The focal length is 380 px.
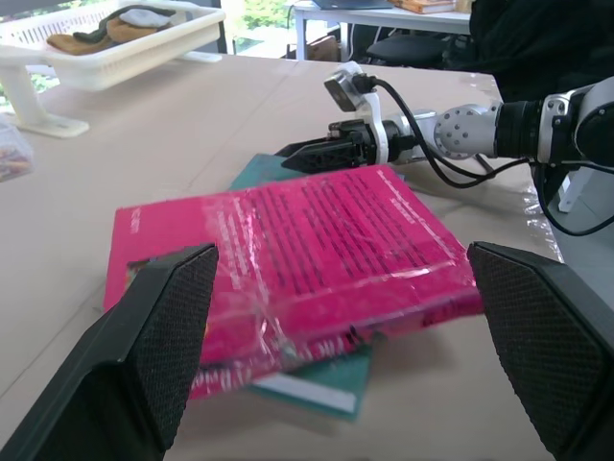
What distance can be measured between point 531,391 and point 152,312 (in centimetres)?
7.5

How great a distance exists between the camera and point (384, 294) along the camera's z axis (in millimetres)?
223

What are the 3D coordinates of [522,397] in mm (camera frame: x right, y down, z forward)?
(45, 35, 77)

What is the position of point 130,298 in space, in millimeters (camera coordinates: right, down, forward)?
(-33, 12, 69)

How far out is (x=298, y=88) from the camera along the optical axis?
2.080 ft

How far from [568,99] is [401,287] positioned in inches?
10.03

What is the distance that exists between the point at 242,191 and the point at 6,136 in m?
0.35

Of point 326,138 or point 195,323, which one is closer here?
point 195,323

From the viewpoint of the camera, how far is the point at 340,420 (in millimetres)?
226

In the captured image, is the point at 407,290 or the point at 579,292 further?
the point at 407,290

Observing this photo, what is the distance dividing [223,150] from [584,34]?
2.732ft

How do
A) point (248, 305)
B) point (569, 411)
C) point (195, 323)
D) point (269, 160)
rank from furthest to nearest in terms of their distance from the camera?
point (269, 160), point (248, 305), point (195, 323), point (569, 411)

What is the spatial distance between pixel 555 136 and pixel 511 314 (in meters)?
0.33

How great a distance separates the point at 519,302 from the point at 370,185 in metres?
0.23

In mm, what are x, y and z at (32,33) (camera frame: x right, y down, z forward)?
(-444, -319, 601)

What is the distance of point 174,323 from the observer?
0.07 metres

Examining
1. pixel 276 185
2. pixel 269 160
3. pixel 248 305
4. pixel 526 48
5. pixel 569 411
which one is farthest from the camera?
pixel 526 48

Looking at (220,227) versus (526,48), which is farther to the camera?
(526,48)

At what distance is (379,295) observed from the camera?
0.22 m

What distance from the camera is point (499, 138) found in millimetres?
367

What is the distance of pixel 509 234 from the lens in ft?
1.17

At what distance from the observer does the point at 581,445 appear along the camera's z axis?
0.06m

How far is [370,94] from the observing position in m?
0.39
